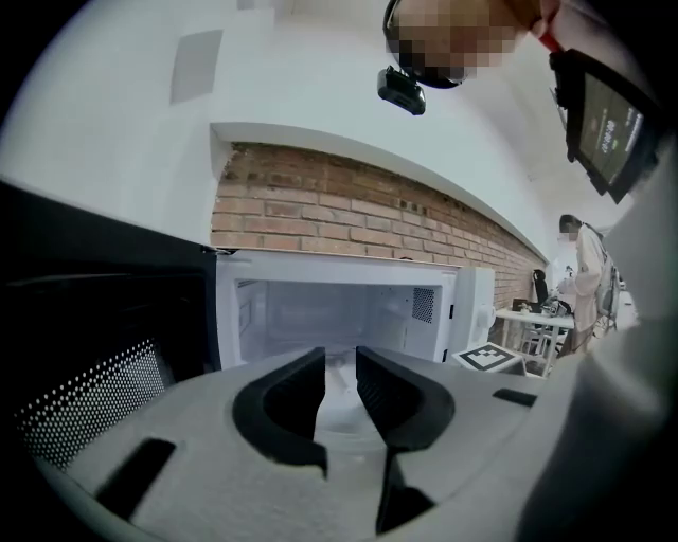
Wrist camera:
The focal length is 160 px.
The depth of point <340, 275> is 0.170 m.
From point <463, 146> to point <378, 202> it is 0.669 m.
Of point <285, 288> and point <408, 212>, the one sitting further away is point <408, 212>.
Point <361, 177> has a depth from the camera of 0.603 m.
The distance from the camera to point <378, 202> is 0.623 m.
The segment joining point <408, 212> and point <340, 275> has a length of 0.648 m.
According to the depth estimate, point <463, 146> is 0.623 m from the camera.
